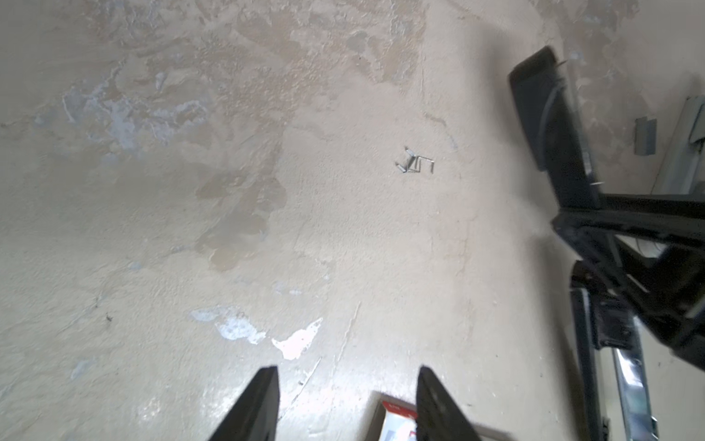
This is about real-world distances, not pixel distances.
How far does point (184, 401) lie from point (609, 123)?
36.5 centimetres

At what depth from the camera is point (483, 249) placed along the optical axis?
8.94 inches

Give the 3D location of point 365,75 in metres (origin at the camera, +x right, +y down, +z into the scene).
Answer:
(0.008, -0.088, 0.197)

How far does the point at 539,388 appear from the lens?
24.5 centimetres

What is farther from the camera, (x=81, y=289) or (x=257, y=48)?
(x=257, y=48)

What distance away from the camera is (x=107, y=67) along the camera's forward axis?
0.154m

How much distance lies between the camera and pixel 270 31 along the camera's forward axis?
0.586 ft

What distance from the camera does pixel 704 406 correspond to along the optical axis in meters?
0.307

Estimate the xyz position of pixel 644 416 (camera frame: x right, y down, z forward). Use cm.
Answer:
(20.9, 13.1, 23.4)

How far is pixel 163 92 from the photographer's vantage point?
16.2 centimetres

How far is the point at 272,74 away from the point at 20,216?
0.467ft

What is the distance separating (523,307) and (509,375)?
4.8 centimetres

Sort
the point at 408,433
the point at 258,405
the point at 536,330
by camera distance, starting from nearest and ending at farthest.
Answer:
the point at 258,405, the point at 408,433, the point at 536,330

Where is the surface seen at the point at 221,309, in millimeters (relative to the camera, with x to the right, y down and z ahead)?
(-74, 46, 174)

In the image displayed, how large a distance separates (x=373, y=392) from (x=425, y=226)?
106 millimetres

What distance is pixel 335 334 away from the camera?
0.194 meters

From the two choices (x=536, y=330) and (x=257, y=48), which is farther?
(x=536, y=330)

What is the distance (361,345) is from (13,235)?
190 millimetres

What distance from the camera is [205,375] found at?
0.564 feet

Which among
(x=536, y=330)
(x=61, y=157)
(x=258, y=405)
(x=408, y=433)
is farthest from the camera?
(x=536, y=330)

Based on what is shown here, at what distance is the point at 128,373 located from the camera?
160mm

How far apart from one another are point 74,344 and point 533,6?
0.363 meters

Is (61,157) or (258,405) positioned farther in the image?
(61,157)
